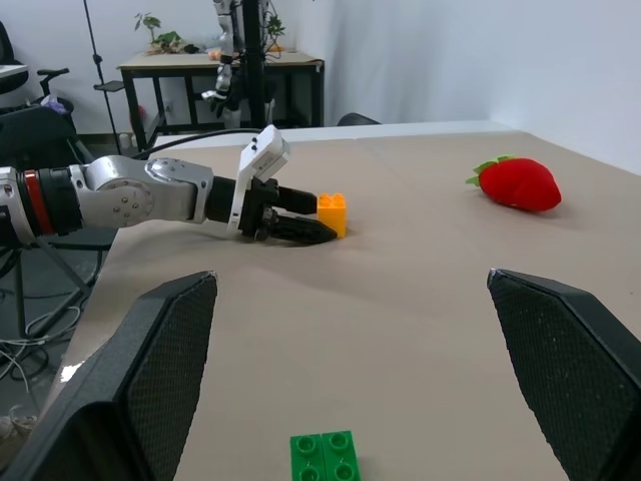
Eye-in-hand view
**How far back from the lens is pixel x=73, y=203?
a) 58.2 cm
b) 19.6 cm
c) 11.4 cm
d) 33.8 cm**
d

**Pixel x=144, y=314 — depth?
a) 15.4 cm
b) 7.1 cm**
b

**Estimate the camera's range to pixel x=194, y=288.
a) 0.9 cm
b) 8.3 cm
c) 1.9 cm
d) 4.0 cm**
b

**What's the depth of pixel x=166, y=180 in this frame?
a) 36.8 cm
b) 22.7 cm
c) 8.6 cm
d) 14.0 cm**
a

**What distance is pixel x=586, y=364 from the camera at?
a) 4.1 cm
b) 2.5 cm
c) 6.7 cm**
c

**Quick one: pixel x=248, y=210 or pixel x=133, y=397, which is farther out from the camera?
a) pixel x=133, y=397
b) pixel x=248, y=210**
b

